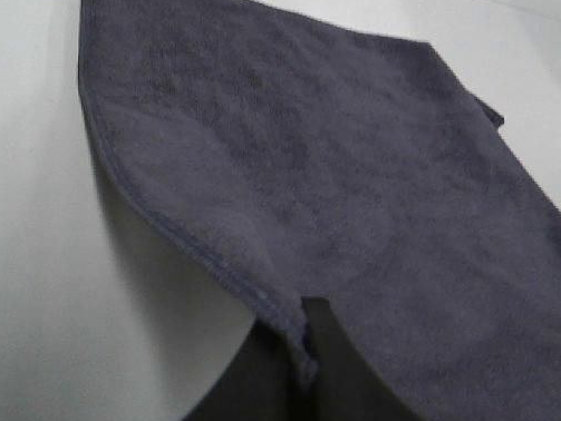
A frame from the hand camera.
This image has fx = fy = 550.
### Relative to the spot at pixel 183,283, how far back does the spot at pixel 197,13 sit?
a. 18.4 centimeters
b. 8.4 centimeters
b

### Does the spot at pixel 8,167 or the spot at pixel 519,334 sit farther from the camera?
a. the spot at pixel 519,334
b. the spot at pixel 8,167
a

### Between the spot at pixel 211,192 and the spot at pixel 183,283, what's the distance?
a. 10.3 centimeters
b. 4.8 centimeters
b

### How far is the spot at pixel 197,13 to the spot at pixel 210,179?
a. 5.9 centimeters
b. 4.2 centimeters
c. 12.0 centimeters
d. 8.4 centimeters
c

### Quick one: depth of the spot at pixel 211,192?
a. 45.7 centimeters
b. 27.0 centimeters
b

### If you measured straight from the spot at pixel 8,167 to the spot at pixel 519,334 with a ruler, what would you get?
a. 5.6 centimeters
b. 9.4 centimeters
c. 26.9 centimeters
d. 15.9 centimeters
c

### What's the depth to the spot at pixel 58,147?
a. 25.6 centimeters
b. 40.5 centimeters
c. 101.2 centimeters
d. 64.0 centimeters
a

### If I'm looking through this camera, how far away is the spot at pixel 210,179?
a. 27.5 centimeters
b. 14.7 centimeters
a

